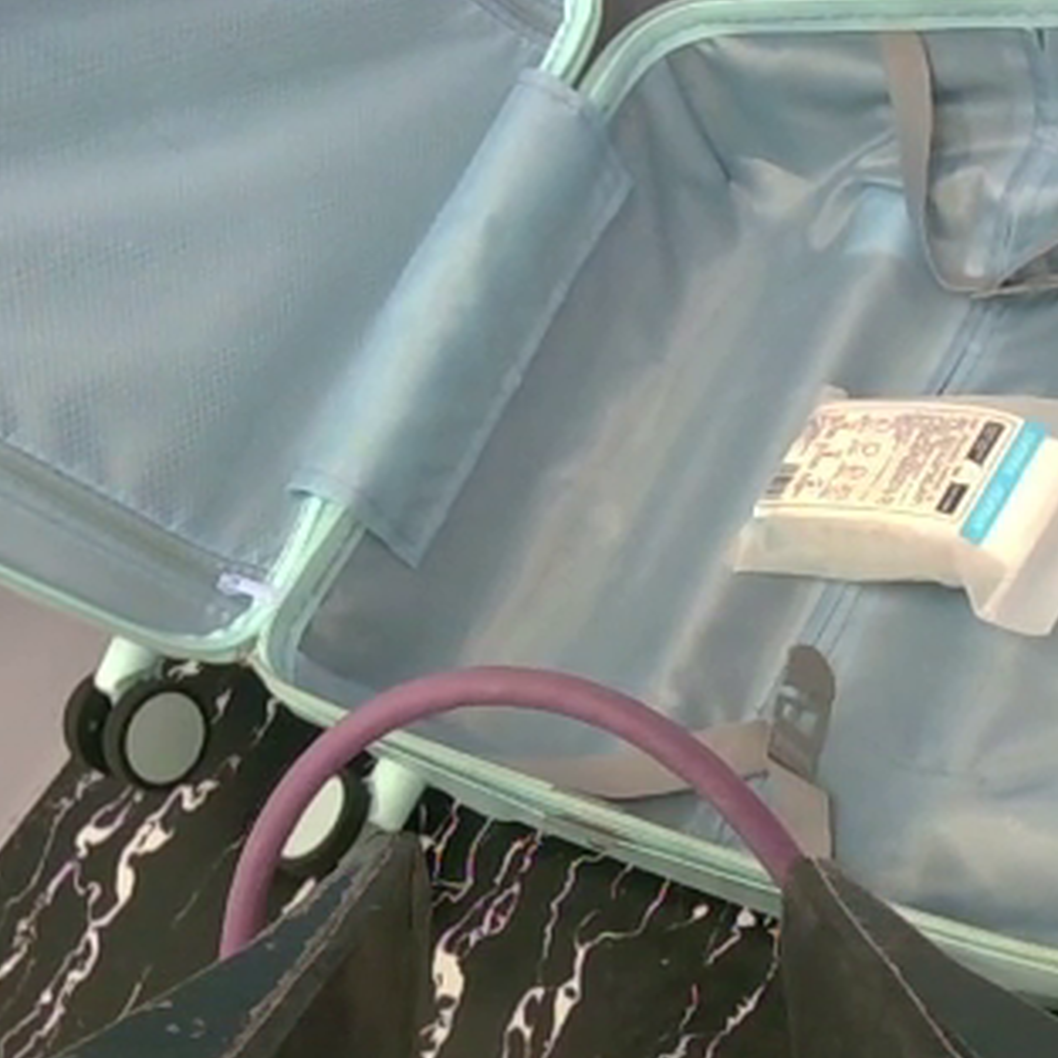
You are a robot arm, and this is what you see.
> Does the right half of the photo contain less or more of the white packet at (985,495) than the left half?
more
> If the wheel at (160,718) and the white packet at (985,495) were packed in a box in reverse order from how the photo shows them, which side would the white packet at (985,495) be on, right or left?
left
> Suppose the photo is turned upside down. Does the white packet at (985,495) end up nearer the bottom than the wheel?
yes
